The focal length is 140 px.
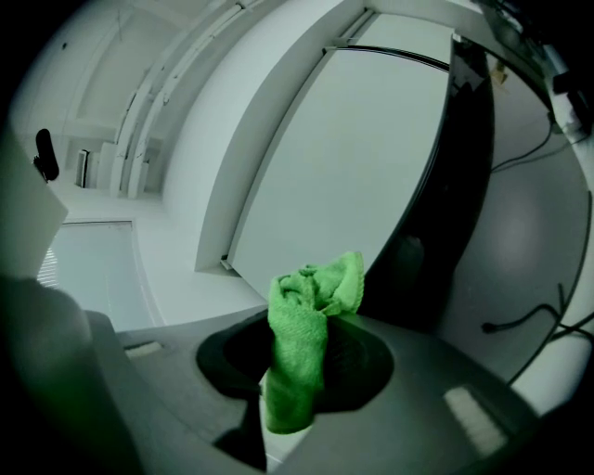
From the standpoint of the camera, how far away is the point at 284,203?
0.530m

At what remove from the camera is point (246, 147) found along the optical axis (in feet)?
1.663

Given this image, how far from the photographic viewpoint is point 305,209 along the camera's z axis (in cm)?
49.1

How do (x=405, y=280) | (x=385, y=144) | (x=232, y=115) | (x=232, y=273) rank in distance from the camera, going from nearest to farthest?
(x=405, y=280), (x=385, y=144), (x=232, y=115), (x=232, y=273)

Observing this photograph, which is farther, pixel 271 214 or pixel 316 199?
pixel 271 214

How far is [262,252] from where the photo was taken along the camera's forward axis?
1.933 feet

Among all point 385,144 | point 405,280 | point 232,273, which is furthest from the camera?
point 232,273

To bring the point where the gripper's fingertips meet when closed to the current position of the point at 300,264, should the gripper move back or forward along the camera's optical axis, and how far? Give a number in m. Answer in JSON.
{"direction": "forward", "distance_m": 0.401}

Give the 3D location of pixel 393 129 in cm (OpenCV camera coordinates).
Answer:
(31.2, -35.0, 33.9)

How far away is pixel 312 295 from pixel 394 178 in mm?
448

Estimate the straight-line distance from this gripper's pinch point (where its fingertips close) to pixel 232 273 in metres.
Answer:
0.726

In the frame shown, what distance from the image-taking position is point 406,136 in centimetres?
32.3

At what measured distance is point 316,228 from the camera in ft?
1.565

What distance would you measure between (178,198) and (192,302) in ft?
2.182

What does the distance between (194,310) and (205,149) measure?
0.720 m

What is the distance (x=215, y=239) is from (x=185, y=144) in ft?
2.622

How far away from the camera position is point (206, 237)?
577mm

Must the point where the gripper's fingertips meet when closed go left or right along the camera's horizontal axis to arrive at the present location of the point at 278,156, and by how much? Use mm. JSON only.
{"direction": "left", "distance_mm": 72}

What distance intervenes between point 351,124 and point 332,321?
57.5 centimetres

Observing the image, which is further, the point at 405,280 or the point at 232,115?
the point at 232,115

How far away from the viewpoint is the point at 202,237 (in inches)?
22.06

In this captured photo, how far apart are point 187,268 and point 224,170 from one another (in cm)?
50.6

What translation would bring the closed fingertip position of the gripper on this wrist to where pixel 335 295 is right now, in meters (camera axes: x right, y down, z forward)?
(0.031, -0.015, -0.022)

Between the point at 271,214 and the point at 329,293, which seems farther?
the point at 271,214

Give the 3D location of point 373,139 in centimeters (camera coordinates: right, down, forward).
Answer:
(24.8, -31.7, 37.2)

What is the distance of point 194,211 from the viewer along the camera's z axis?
0.577 metres

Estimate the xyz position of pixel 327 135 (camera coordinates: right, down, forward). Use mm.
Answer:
(107, -365, 440)
